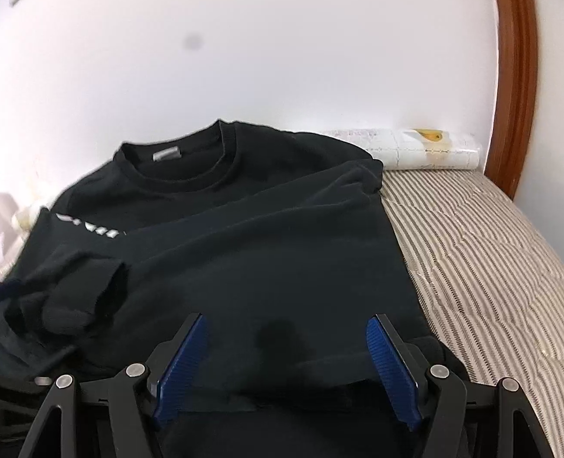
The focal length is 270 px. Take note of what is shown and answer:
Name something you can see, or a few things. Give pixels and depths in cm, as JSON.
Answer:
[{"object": "black sweatshirt", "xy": [265, 247], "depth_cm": 20.3}, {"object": "white roll", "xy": [425, 148], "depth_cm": 36.3}, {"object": "striped mattress", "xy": [499, 282], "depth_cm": 18.8}, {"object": "hem", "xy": [282, 378], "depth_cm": 13.1}]

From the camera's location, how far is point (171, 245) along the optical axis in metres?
0.219

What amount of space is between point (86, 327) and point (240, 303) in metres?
0.120

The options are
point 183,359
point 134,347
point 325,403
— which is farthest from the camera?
point 134,347

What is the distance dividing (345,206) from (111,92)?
0.418 m

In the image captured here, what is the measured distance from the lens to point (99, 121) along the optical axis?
1.198 ft

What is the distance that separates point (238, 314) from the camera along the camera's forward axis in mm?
165

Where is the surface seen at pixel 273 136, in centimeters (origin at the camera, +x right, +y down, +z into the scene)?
(-1.2, -12.2, 33.5)

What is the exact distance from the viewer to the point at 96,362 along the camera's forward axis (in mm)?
135

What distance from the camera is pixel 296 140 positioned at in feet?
1.095

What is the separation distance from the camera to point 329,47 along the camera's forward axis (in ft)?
1.066

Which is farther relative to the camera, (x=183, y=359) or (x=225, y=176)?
(x=225, y=176)

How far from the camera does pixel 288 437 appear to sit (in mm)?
108

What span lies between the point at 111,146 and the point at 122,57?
16.1 cm

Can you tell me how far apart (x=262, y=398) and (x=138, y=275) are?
0.431ft

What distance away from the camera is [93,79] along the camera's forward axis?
1.044 ft

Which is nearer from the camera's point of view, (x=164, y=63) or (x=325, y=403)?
(x=325, y=403)

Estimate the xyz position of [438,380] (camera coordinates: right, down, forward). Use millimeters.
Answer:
(48, 46, 62)
